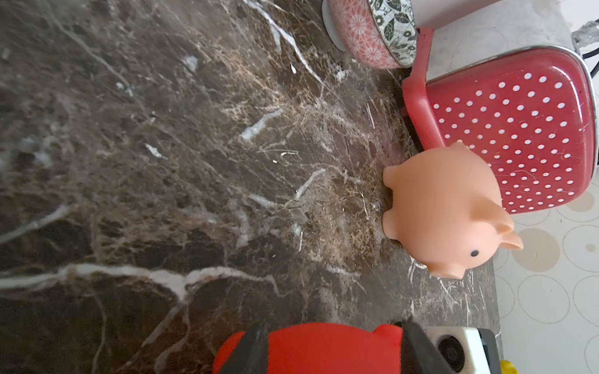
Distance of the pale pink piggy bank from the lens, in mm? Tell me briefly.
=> 246 mm.
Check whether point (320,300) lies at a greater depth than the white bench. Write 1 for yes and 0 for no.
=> I can't find the white bench in this picture.
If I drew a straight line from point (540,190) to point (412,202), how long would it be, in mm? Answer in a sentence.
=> The distance is about 244 mm.
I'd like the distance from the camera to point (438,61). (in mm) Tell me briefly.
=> Roughly 354 mm.
